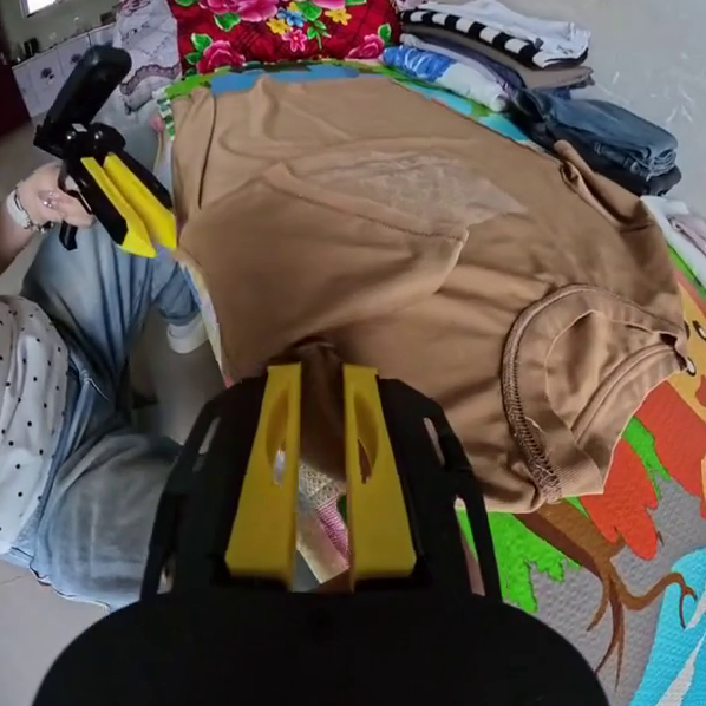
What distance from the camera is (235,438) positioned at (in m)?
0.081

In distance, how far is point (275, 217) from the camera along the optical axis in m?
0.300

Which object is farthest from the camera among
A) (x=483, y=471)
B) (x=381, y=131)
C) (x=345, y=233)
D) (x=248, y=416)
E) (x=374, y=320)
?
(x=381, y=131)

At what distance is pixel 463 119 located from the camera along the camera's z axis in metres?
0.552

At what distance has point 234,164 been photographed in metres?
0.371

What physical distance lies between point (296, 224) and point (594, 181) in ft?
1.612

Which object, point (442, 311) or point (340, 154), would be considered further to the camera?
point (340, 154)

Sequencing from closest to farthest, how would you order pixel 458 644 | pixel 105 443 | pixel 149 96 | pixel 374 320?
pixel 458 644 → pixel 374 320 → pixel 105 443 → pixel 149 96

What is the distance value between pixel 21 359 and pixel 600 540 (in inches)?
23.06

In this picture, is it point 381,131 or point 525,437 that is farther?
point 381,131

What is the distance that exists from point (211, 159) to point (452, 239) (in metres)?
0.329

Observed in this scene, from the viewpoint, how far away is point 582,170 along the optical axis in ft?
1.435

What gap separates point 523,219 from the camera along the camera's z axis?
34.6 cm

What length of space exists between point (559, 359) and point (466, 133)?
472 millimetres

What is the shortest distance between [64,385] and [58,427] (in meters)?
0.059

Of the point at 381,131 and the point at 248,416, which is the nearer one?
the point at 248,416

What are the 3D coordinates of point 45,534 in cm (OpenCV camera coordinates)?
(-38.2, 22.5, 26.2)

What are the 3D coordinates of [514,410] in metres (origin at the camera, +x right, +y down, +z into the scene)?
(0.107, 0.036, 0.205)

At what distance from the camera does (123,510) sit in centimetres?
28.9

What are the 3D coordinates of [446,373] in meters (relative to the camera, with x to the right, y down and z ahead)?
(0.064, 0.013, 0.221)

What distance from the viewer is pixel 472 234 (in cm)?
31.3

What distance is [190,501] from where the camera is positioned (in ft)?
0.212

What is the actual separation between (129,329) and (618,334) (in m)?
0.738
